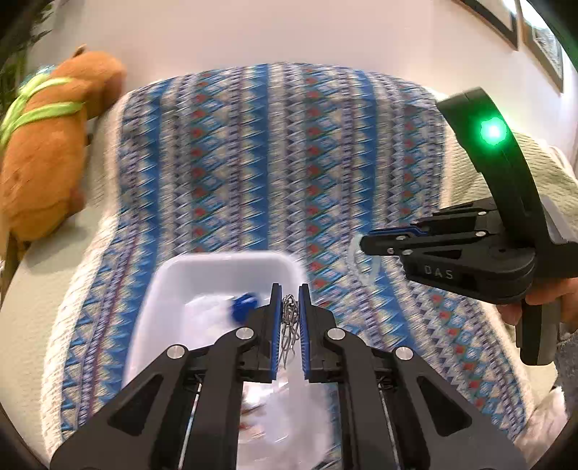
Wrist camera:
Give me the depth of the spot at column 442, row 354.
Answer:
251 mm
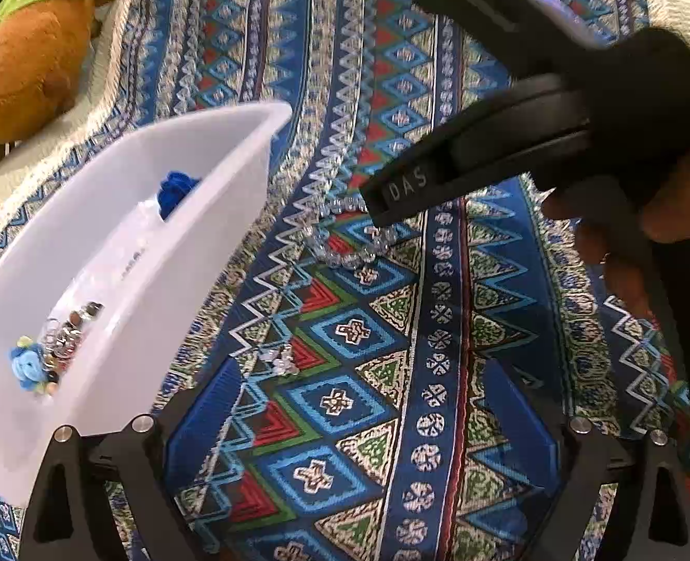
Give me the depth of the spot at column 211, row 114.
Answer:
220 mm
